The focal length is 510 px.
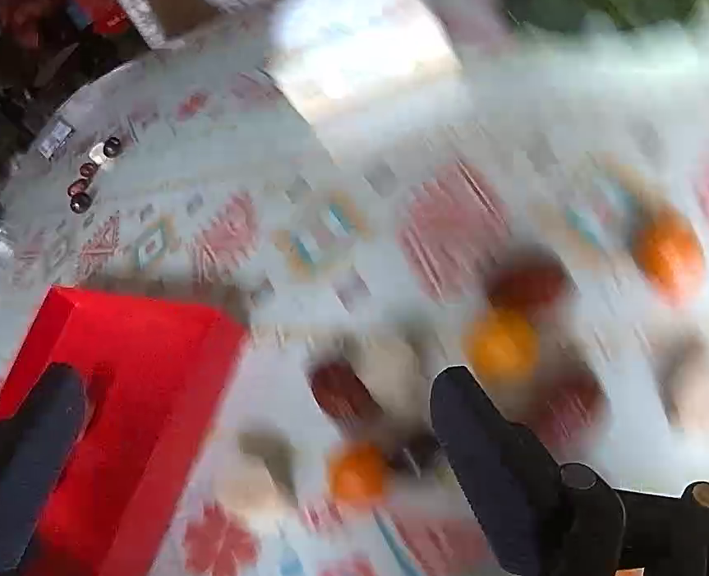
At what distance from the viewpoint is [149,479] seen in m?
0.253

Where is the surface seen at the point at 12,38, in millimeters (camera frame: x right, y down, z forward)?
(-2370, -1757, 2640)

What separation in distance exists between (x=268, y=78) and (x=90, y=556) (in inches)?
18.51

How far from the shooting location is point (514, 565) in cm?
7.6

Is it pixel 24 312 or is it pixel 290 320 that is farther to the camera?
pixel 24 312

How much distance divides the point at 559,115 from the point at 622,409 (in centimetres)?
18.9

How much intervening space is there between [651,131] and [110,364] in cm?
41.8

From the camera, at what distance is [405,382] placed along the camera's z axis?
25.9 centimetres

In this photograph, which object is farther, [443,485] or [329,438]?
[329,438]

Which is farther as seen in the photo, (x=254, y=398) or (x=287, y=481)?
(x=254, y=398)

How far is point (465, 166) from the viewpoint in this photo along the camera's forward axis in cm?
31.3

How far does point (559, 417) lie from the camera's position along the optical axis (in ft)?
0.615

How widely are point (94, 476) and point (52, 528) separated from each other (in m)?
0.059

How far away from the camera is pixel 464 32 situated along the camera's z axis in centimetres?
38.5

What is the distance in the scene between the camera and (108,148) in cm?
56.0

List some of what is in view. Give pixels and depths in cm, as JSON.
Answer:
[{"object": "red tray", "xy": [133, 405], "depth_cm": 33.0}, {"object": "scattered oranges", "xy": [503, 343], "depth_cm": 21.3}]

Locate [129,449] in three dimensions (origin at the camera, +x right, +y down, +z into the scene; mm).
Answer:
(-149, 115, 310)

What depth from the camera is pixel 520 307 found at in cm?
22.5
